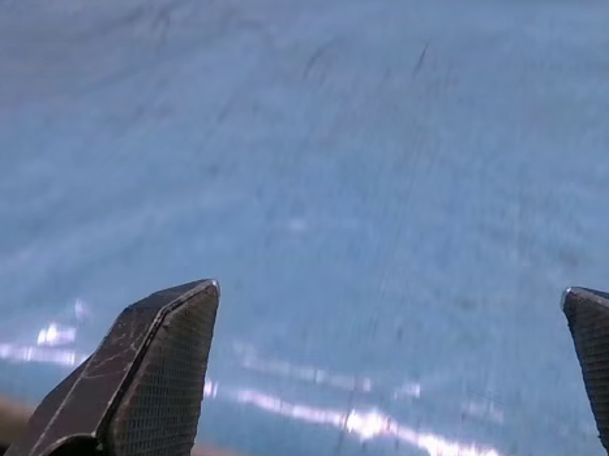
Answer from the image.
<question>Relative to the camera, is the spot at pixel (x=88, y=226) nearer than the spot at pixel (x=1, y=65)? Format: JSON</question>
<answer>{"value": true}</answer>
<question>Could you check which is nearer to the camera, the spot at pixel (x=166, y=93) or the spot at pixel (x=522, y=261)? Format: JSON</question>
<answer>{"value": "spot at pixel (x=522, y=261)"}</answer>
<question>Identify whichever of the spot at pixel (x=343, y=177) and the spot at pixel (x=500, y=47) lies farther from the camera. Format: JSON</question>
<answer>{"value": "spot at pixel (x=500, y=47)"}</answer>
<question>Has the spot at pixel (x=433, y=327) got more than 9.5cm of space between it and the camera? Format: JSON</question>
<answer>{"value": true}</answer>
